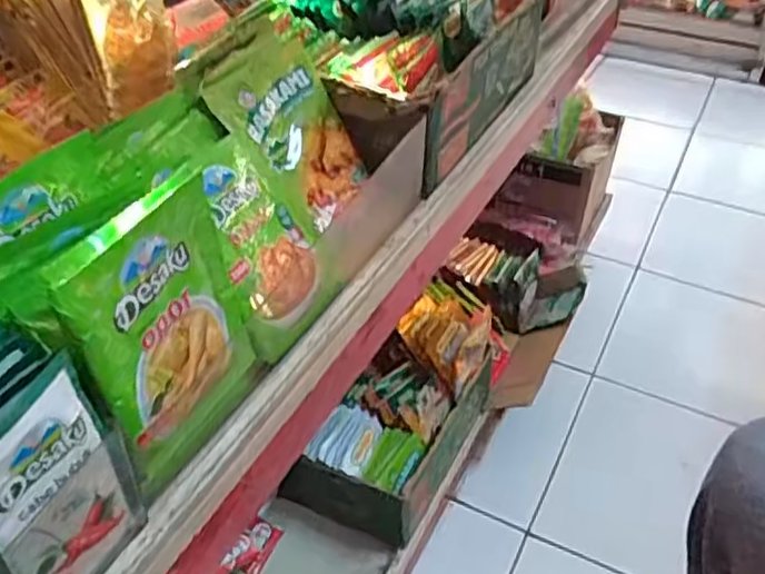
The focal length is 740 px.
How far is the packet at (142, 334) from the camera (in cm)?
33.4
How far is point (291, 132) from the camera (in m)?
0.475
